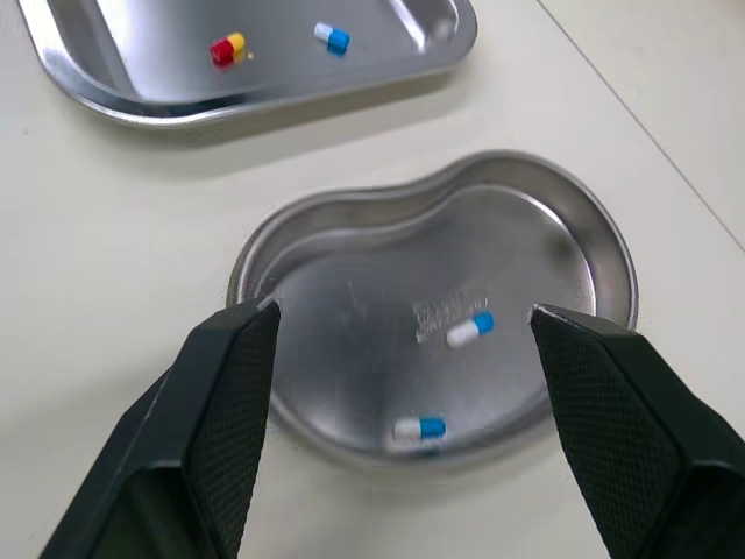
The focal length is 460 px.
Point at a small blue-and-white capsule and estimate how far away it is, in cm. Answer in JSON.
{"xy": [463, 332], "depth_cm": 18.9}
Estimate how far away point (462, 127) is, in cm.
23.2
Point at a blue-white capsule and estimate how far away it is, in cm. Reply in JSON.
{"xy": [334, 37], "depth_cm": 23.4}
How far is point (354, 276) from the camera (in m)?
0.186
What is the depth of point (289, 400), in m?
0.159
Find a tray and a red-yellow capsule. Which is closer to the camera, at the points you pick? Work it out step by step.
Tray: at (370, 273), depth ≈ 18.8 cm
Red-yellow capsule: at (224, 49), depth ≈ 21.3 cm
Compare the depths: 18.8 < 21.3
Closer: tray
